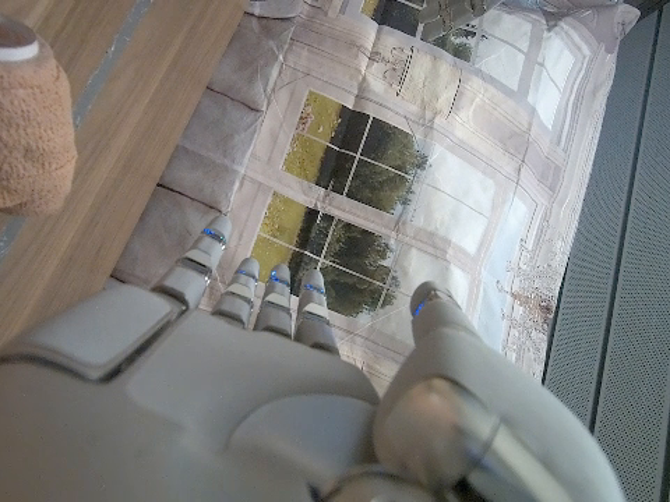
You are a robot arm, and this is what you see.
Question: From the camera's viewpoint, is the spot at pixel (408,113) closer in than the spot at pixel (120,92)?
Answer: nope

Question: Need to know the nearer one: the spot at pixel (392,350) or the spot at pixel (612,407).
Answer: the spot at pixel (392,350)

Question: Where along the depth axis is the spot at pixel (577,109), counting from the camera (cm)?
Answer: 83 cm

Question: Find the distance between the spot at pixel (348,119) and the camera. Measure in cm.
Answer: 60 cm

